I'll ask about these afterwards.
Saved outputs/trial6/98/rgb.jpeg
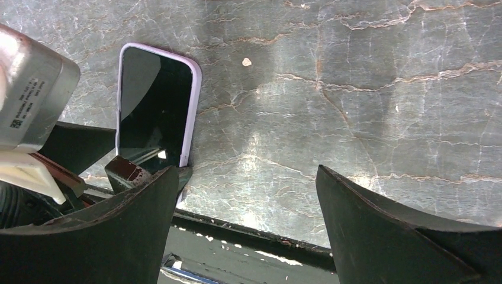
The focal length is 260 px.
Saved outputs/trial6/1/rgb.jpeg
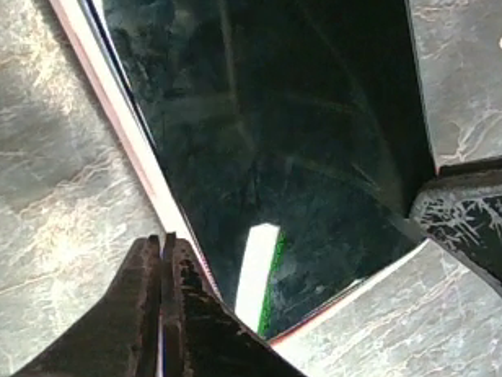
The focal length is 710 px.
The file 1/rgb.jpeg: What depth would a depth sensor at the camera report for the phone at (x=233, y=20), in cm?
15.6 centimetres
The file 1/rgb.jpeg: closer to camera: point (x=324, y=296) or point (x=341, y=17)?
point (x=341, y=17)
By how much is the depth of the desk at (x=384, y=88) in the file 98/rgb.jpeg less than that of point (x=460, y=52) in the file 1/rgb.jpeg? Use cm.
3.9 centimetres
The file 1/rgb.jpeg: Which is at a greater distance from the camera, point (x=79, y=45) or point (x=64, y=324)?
point (x=64, y=324)
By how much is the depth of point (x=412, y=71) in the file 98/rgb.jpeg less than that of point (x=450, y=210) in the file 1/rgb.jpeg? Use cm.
3.0 centimetres
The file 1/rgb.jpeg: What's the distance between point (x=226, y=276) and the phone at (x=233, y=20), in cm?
6.5 centimetres
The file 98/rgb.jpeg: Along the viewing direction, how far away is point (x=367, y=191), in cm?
10.3 centimetres
